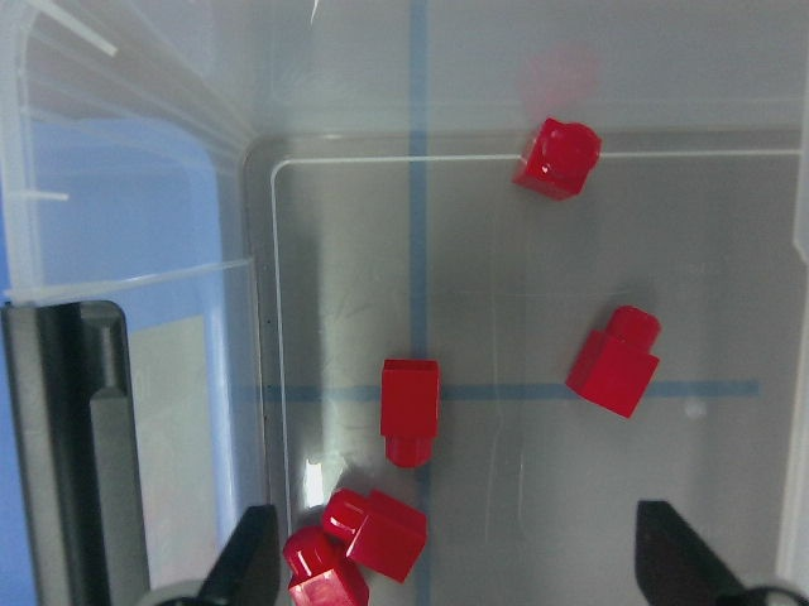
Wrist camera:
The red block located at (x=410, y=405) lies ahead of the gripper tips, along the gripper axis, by 0.16 m.
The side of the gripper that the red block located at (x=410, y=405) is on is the left.
